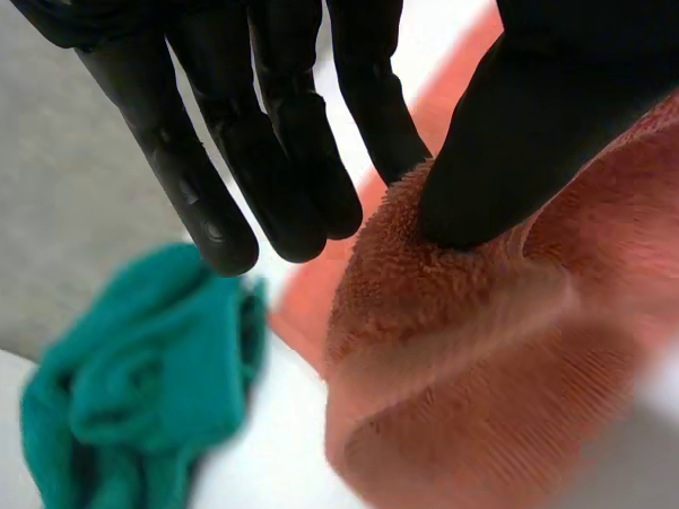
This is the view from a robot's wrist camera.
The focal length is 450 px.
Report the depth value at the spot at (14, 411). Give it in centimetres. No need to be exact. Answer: Depth: 51 centimetres.
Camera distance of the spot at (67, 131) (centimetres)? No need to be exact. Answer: Around 58 centimetres.
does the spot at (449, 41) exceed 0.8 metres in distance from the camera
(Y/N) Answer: N
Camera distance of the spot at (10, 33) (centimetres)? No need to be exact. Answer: About 53 centimetres.
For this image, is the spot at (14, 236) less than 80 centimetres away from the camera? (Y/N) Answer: Y
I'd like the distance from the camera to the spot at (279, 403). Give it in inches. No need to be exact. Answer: Roughly 12 inches.
